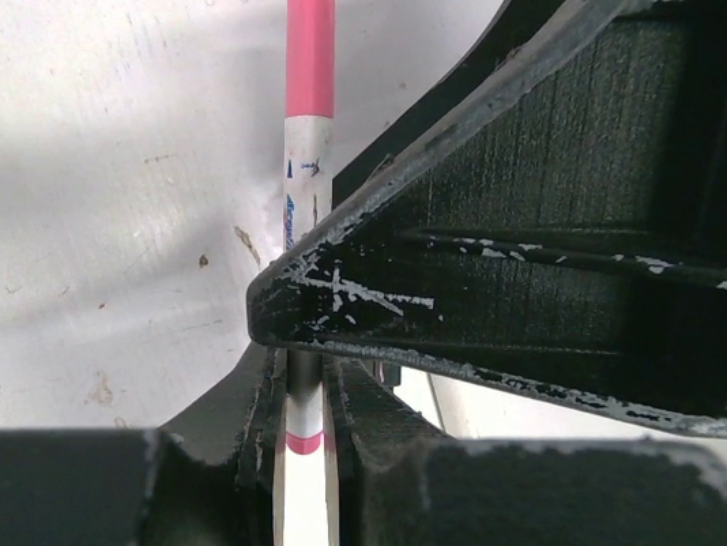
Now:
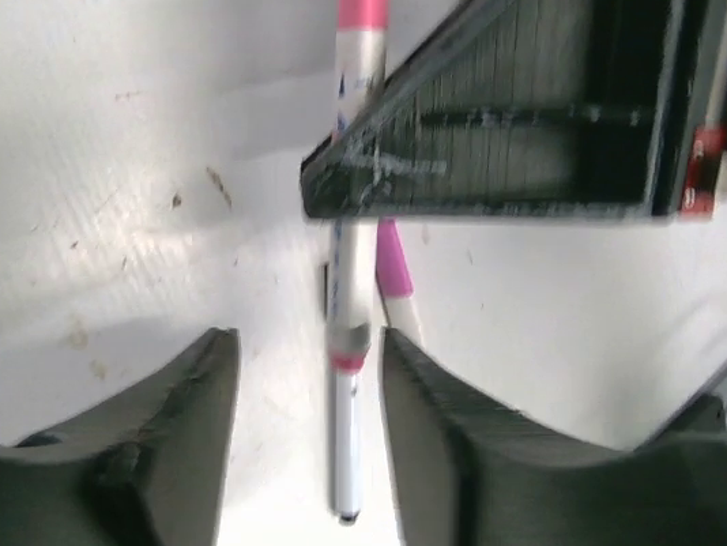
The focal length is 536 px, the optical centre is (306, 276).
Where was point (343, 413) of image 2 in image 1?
hidden
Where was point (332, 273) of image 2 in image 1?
moved
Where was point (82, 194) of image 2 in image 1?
[111, 256]
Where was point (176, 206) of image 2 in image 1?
[202, 266]
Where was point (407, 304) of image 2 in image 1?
hidden
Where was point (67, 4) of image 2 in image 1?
[101, 76]
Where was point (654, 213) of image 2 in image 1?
moved
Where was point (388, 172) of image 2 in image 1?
moved
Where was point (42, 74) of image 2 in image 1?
[76, 144]
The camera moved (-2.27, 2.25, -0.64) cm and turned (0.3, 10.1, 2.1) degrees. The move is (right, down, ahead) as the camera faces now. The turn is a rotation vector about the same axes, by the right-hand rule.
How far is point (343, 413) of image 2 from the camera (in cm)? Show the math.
Match in image 1: hidden, so can't triangulate
Depth ≈ 20.8 cm
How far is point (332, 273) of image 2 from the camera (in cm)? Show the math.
Match in image 1: it moved, so can't triangulate
Depth ≈ 14.5 cm
